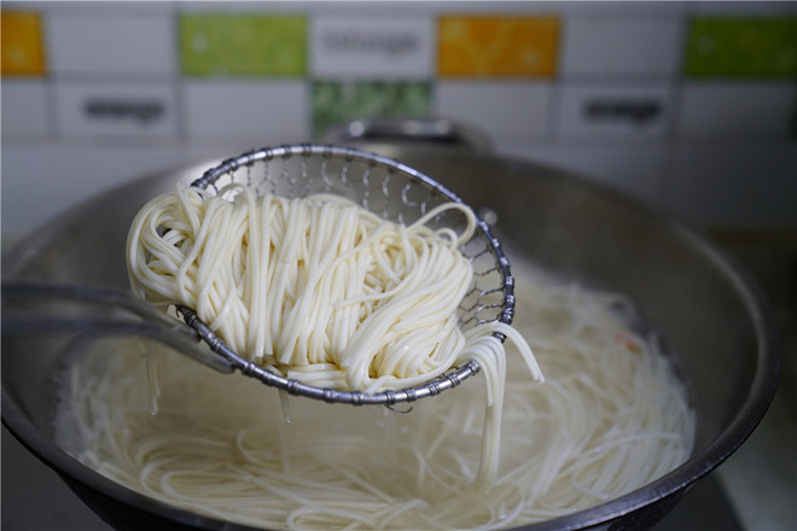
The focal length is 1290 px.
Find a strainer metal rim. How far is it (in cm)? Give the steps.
Position in the image: (332, 392)
Endpoints: (207, 170), (475, 373)
Apparent size = sqrt((475 - 207)^2 + (373 - 170)^2) = 336 px
Physical size ≈ 14.9 cm
Distance = focal length * physical size / apparent size = 1290 * 14.9 / 336 = 57.2 cm
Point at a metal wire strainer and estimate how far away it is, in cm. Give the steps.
Position in the image: (383, 200)
Endpoints: (236, 157), (501, 336)
Apparent size = sqrt((501 - 236)^2 + (336 - 157)^2) = 320 px
Physical size ≈ 16.8 cm
Distance = focal length * physical size / apparent size = 1290 * 16.8 / 320 = 67.7 cm
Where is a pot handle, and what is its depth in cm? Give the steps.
Position in the image: (411, 133)
Endpoints: (324, 134), (488, 138)
Apparent size = sqrt((488 - 324)^2 + (138 - 134)^2) = 164 px
Physical size ≈ 10.4 cm
Distance = focal length * physical size / apparent size = 1290 * 10.4 / 164 = 81.8 cm
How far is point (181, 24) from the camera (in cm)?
92.3
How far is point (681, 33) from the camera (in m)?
0.938
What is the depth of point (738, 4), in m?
0.927
